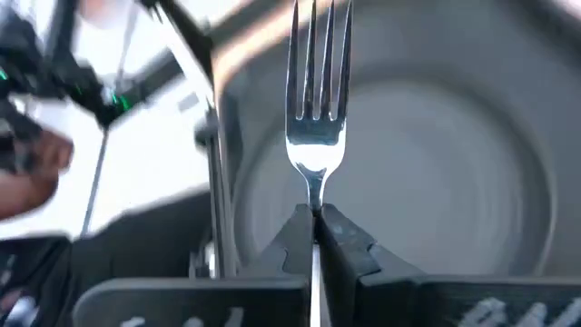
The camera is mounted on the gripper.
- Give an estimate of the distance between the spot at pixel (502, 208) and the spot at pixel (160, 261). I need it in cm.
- approximately 35.2 centimeters
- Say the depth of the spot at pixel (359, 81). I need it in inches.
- approximately 12.9 inches
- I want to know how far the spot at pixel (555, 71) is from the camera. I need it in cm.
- approximately 23.5 centimeters
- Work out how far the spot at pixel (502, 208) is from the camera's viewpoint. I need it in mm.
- approximately 210 millimeters
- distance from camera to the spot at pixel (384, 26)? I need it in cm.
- approximately 34.5 centimeters
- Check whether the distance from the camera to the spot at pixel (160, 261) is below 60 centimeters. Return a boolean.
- true
